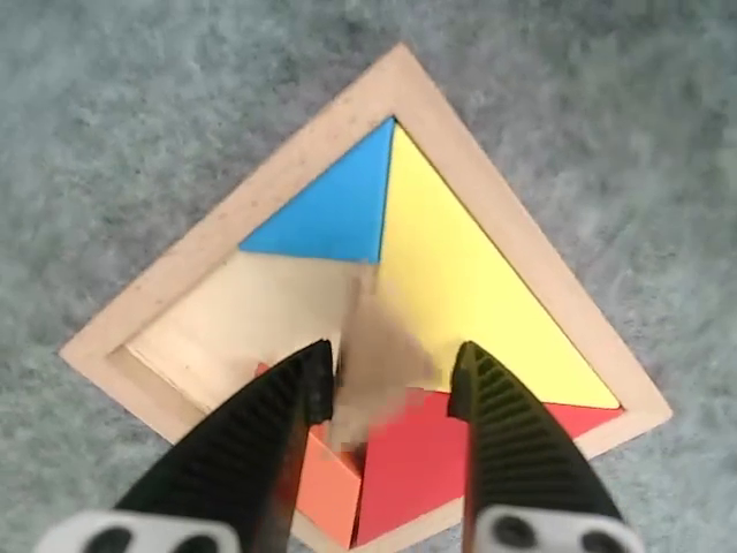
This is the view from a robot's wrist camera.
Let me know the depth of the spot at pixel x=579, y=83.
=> 4 in
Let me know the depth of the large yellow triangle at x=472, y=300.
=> 5 in
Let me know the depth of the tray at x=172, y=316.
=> 6 in
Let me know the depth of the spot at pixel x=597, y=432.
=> 6 in
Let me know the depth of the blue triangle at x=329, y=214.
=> 5 in
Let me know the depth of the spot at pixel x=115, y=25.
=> 4 in
